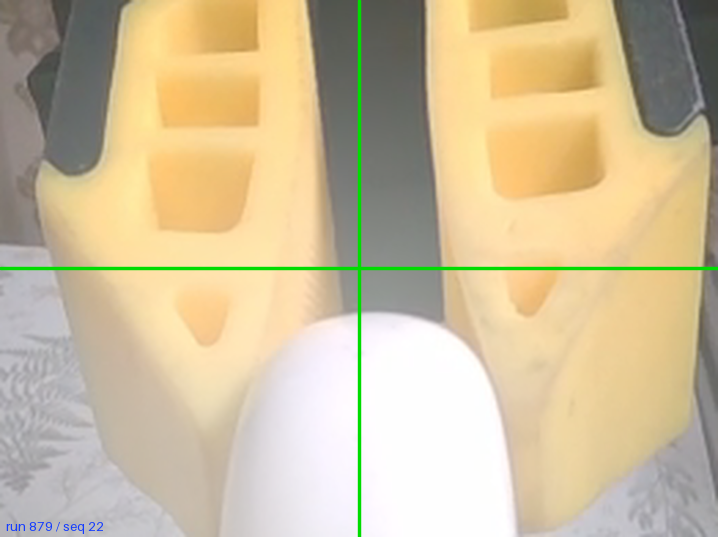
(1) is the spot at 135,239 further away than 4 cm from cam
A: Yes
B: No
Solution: A: Yes
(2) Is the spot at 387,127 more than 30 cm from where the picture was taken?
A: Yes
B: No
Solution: B: No
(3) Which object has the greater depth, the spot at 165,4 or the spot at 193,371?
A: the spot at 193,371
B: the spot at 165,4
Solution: B: the spot at 165,4
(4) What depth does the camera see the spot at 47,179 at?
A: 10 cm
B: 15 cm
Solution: A: 10 cm
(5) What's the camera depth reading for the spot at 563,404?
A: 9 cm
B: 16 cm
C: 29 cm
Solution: A: 9 cm
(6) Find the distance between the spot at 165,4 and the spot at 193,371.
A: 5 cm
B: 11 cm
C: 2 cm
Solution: A: 5 cm
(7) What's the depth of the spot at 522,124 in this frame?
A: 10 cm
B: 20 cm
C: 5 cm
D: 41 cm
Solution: A: 10 cm
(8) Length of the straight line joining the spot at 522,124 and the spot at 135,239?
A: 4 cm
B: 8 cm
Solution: A: 4 cm
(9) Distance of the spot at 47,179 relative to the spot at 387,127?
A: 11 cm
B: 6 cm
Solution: B: 6 cm
